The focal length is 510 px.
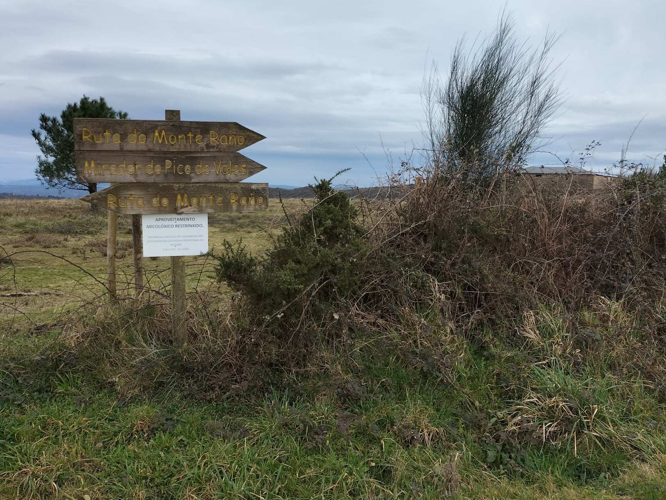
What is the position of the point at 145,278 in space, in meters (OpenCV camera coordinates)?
(-2.20, 0.33, 5.97)

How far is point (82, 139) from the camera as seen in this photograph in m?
4.41

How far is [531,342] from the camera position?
4.70m

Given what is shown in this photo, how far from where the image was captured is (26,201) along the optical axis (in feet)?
97.8

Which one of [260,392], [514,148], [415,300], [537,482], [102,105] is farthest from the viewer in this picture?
[102,105]

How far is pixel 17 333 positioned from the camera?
5173mm

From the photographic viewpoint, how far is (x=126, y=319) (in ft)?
16.2

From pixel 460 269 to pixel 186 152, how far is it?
3006 millimetres

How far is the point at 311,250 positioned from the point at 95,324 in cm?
218

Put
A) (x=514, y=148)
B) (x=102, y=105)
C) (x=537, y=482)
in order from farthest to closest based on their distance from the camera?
(x=102, y=105) > (x=514, y=148) > (x=537, y=482)

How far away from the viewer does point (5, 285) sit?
852 centimetres

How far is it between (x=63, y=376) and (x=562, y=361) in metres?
4.26

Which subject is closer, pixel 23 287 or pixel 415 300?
pixel 415 300

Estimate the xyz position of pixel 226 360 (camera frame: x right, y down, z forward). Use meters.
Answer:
(-0.91, 0.94, 4.35)

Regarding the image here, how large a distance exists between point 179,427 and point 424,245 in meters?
3.10

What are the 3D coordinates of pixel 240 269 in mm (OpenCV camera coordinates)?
(-799, 169, 4403)

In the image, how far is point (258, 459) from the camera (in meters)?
3.47

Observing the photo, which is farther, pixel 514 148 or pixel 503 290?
pixel 514 148

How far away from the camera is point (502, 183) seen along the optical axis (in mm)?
6504

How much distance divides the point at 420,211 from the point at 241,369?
2.73 m

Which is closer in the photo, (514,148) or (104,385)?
(104,385)

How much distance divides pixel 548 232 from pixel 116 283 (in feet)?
16.1

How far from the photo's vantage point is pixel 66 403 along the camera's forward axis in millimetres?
4010
